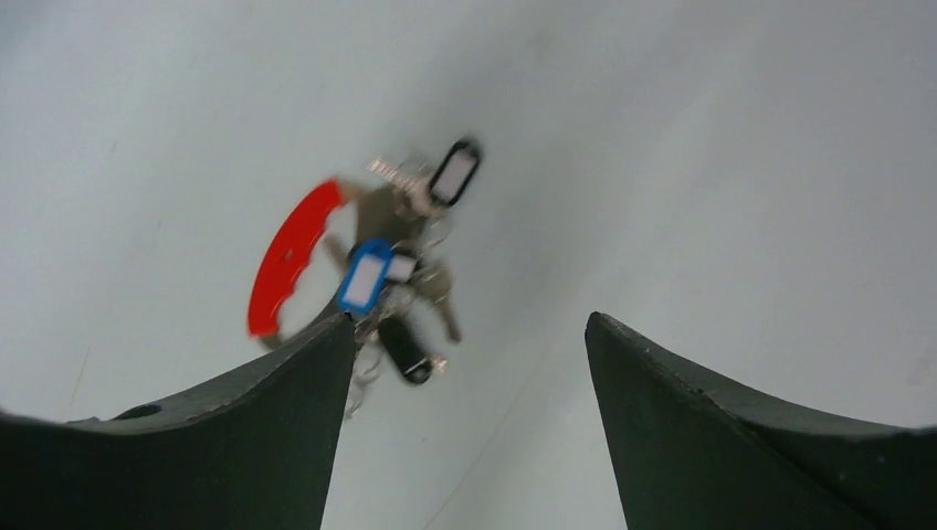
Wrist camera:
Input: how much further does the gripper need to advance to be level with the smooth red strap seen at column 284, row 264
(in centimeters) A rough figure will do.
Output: Around 12 centimeters
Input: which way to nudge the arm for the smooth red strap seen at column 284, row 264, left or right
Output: Left
